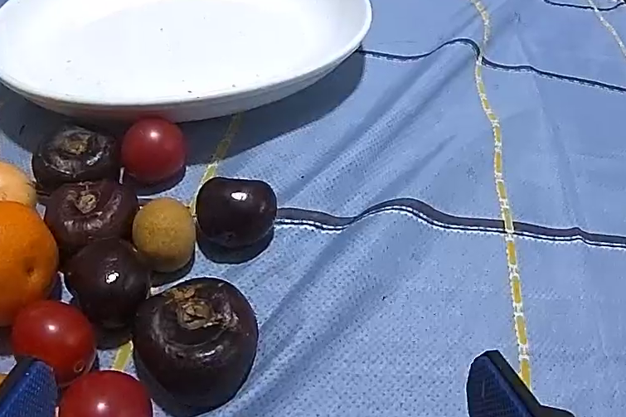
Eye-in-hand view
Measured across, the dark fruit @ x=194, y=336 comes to 42 millimeters.
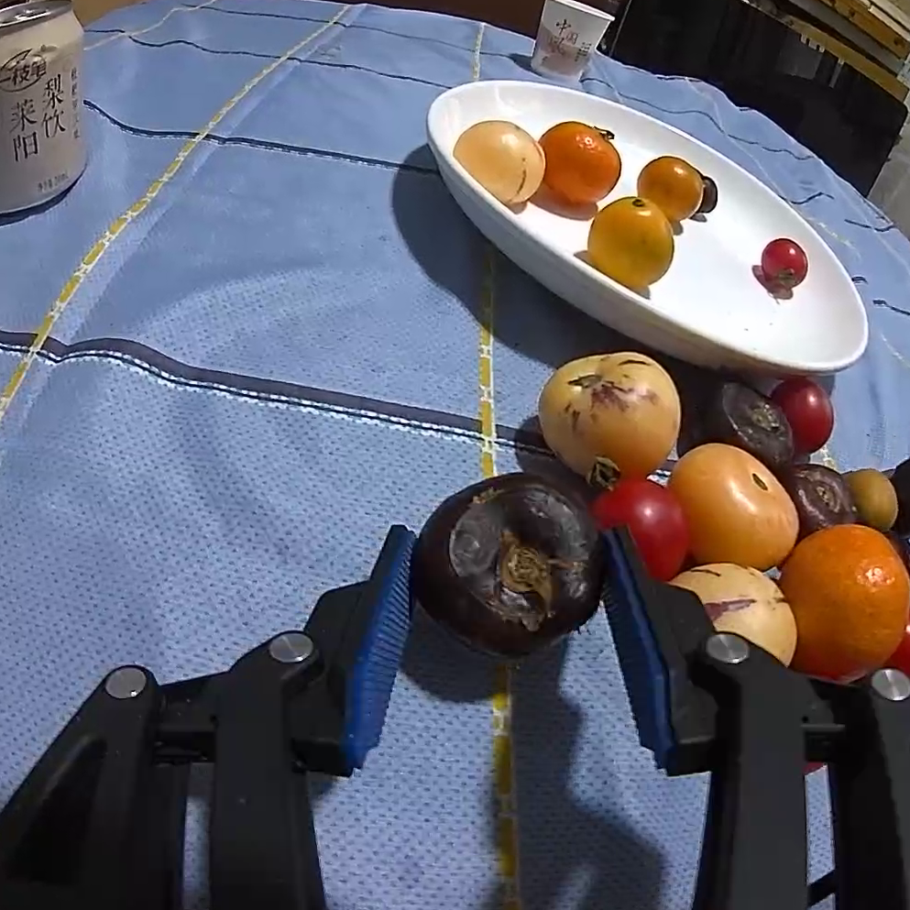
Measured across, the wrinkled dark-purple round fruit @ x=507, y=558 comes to 41 millimeters.
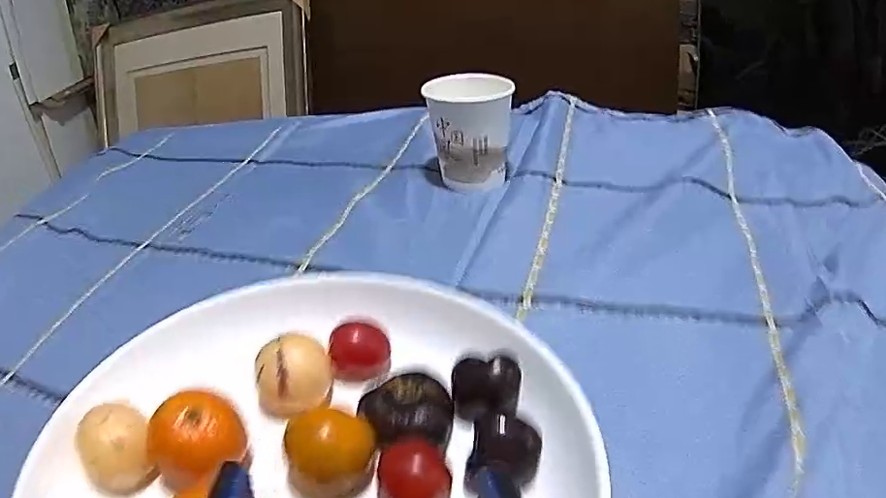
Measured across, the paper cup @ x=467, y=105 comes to 60 millimeters.
